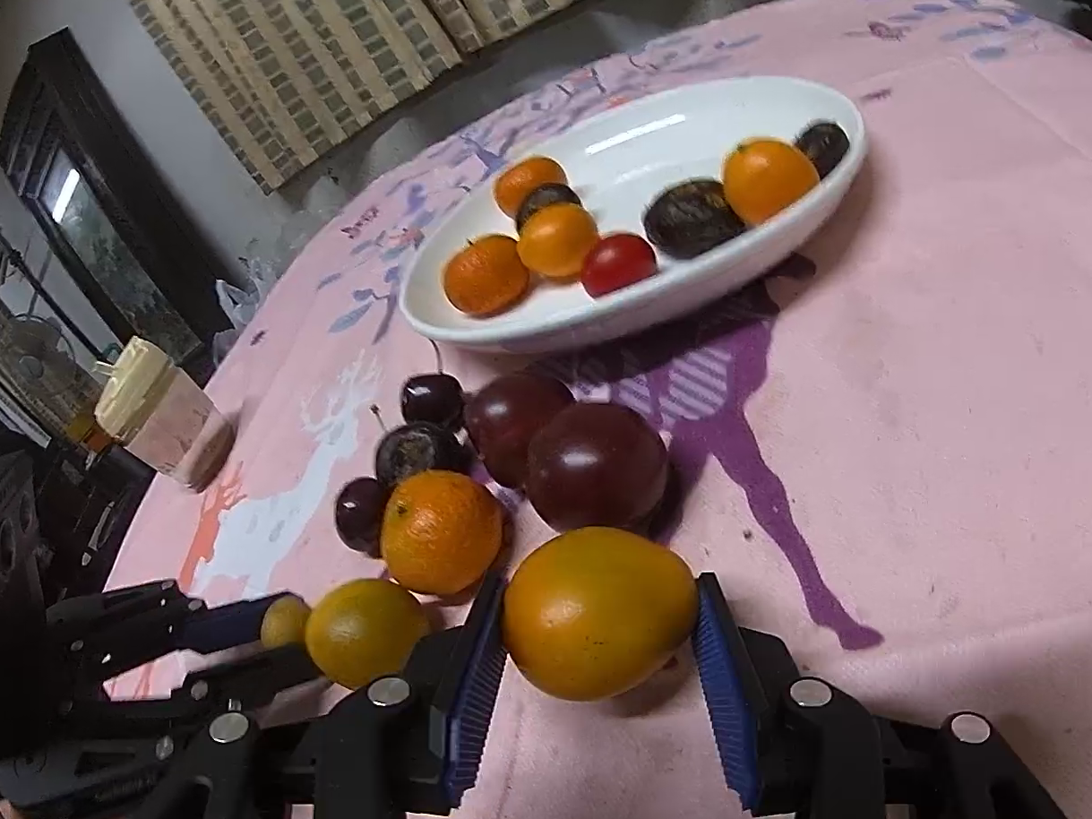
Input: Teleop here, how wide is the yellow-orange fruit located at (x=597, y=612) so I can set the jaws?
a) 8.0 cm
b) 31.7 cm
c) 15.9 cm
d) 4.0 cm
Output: d)
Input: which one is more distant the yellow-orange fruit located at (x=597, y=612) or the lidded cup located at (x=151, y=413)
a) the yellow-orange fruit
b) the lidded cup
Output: b)
